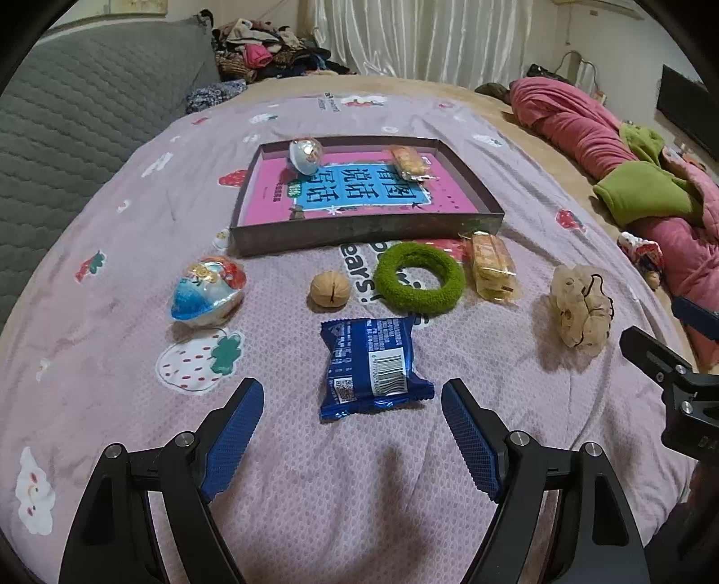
Along the camera's viewing axis, the toy ball @ (x=306, y=155) is 33 cm out.
Of the blue snack packet @ (x=370, y=366) and the tray @ (x=359, y=234), the shallower in depth is the blue snack packet.
For the spot at (x=428, y=375) versus the spot at (x=402, y=265), closer to the camera is the spot at (x=428, y=375).
